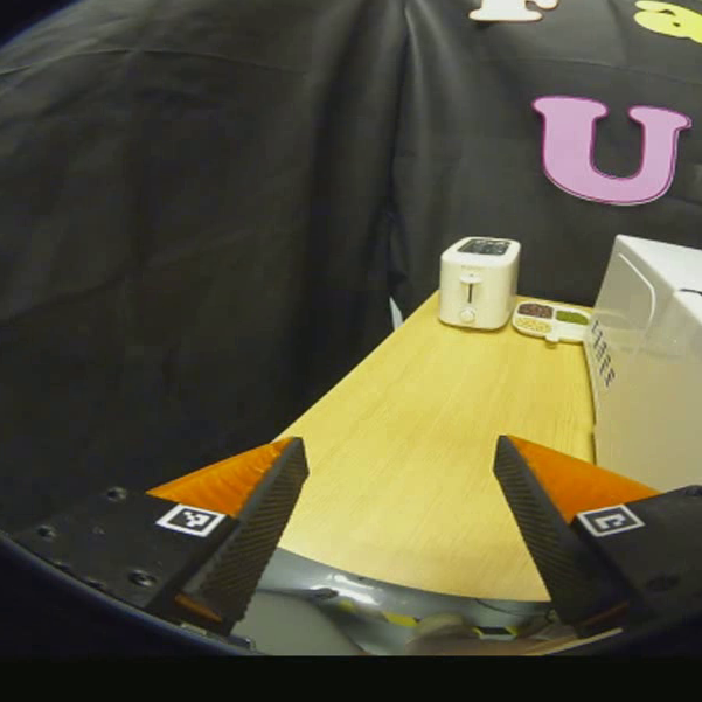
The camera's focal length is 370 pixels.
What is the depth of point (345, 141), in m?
0.64
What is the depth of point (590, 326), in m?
0.56
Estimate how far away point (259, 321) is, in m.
0.56
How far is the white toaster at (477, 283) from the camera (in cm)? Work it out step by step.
True span ≈ 12.9 cm
Edges: (439, 280), (515, 287)
Apparent span = √((515 - 439)² + (287 - 280)²) = 76 px
Distance = focal length × true span / apparent span = 370 × 12.9 / 76 = 62.8 cm
